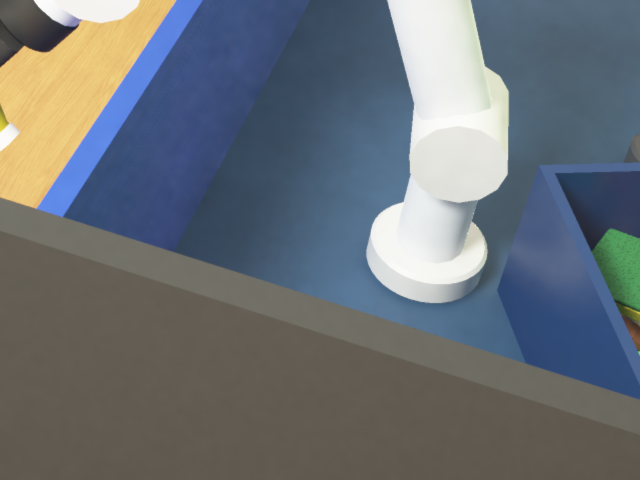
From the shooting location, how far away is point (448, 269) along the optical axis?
4.761 feet

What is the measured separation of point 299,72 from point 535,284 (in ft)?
1.49

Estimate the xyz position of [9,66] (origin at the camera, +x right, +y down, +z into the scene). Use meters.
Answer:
(-0.634, -0.354, 2.989)

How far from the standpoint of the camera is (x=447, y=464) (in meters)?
0.67

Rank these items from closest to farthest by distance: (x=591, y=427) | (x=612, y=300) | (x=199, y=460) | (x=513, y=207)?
(x=591, y=427) < (x=199, y=460) < (x=612, y=300) < (x=513, y=207)

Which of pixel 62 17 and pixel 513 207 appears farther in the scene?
pixel 513 207

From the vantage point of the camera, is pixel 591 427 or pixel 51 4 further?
pixel 51 4

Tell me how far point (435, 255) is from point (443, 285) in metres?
0.03

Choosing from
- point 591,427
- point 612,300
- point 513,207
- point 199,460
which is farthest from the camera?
point 513,207

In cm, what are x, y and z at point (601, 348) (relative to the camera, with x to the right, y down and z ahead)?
(24.2, 9.3, 125.8)

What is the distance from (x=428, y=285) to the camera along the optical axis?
1.44 m

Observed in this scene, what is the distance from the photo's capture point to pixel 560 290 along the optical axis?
133.7cm

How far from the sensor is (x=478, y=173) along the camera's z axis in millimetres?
1351

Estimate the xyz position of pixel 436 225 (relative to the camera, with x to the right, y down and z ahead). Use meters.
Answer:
(0.113, -0.014, 1.420)

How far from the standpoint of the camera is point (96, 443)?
73.6 centimetres

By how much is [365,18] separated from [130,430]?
1150mm

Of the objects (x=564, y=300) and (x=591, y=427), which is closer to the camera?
(x=591, y=427)

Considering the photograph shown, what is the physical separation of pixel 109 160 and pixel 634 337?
57.5 centimetres

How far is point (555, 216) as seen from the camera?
1.34m

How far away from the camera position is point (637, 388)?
3.919ft

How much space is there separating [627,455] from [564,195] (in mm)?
732

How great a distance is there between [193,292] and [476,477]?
0.16 m

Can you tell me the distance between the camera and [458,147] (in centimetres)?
133.3
